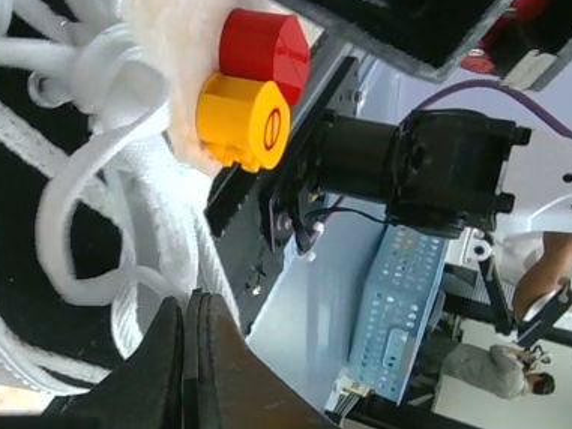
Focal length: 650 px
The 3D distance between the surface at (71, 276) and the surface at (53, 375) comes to 2.4 inches.
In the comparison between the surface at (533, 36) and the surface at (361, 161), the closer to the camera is the surface at (533, 36).
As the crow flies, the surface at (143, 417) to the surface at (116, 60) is 3.0 inches.
